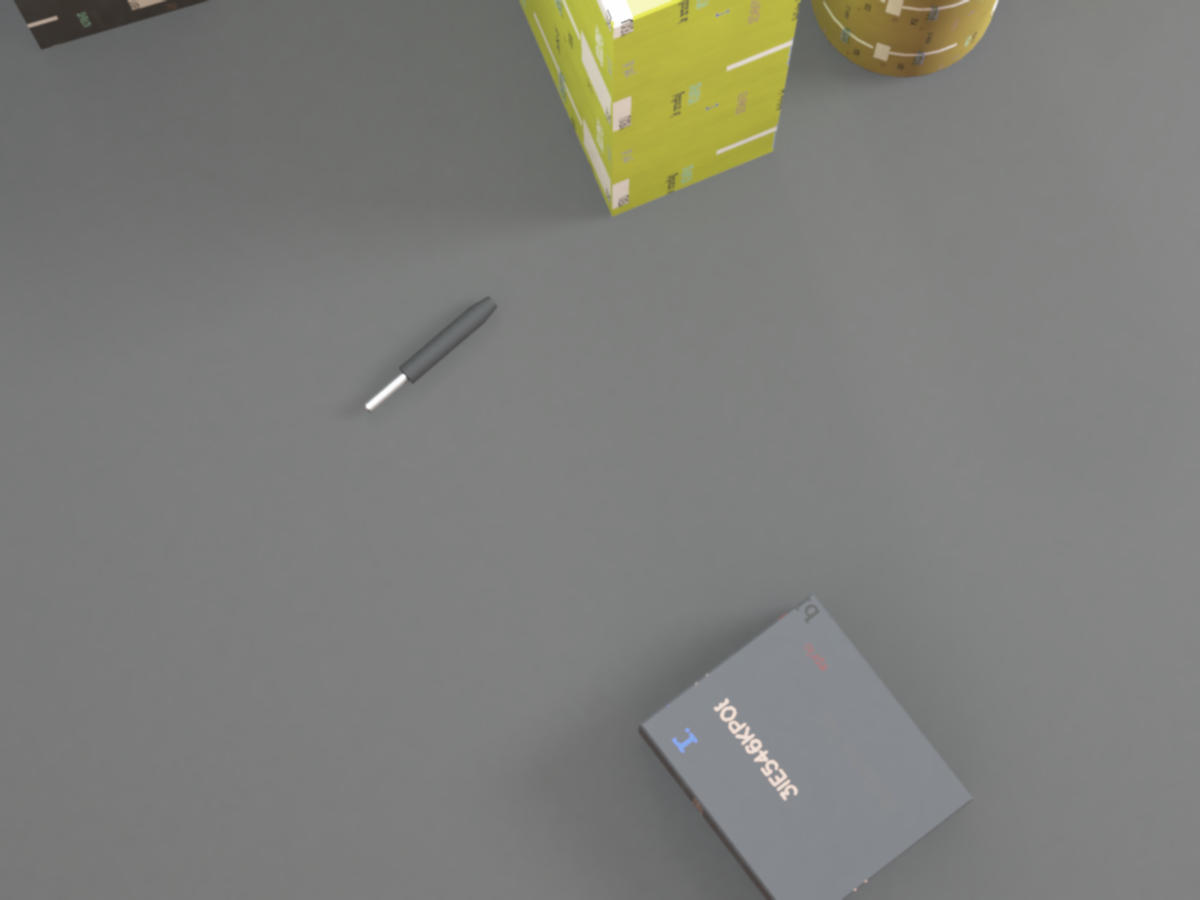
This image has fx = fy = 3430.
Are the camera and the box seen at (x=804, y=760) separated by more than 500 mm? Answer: yep
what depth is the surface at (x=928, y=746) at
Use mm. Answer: about 1143 mm
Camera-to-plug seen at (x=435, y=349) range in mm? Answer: about 1188 mm
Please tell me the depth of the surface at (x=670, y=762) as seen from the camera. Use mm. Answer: about 1142 mm
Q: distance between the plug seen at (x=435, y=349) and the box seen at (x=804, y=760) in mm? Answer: about 192 mm
